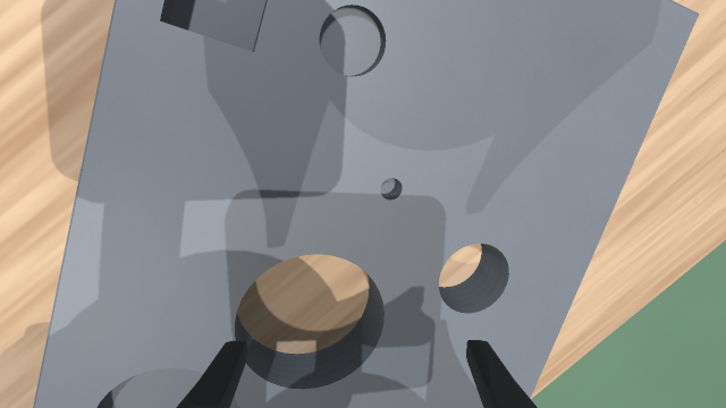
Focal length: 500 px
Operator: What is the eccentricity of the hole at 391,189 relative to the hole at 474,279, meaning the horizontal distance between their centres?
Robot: 1.6 in
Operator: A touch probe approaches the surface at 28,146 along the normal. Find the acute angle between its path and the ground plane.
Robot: 90 degrees
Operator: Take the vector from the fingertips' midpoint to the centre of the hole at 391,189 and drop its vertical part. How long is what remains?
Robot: 1.2 in
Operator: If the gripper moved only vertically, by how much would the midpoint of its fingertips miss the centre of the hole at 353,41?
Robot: 2.6 in
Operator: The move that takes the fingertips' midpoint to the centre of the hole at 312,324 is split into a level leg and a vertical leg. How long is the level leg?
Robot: 0.6 in
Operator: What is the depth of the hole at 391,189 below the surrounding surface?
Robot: 0.3 in
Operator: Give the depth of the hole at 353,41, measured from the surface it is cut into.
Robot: 0.2 in
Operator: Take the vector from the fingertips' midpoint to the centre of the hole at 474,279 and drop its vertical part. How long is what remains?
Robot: 1.8 in
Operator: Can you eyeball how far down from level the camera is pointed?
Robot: 69 degrees
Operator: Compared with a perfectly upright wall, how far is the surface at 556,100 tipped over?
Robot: 90 degrees
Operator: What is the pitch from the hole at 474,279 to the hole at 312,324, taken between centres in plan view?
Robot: 2.0 in
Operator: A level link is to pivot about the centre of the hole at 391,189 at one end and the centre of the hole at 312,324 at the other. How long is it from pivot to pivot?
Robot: 1.8 in
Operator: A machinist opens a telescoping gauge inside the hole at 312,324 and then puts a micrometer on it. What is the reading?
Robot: 1.7 in
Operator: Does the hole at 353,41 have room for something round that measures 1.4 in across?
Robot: No
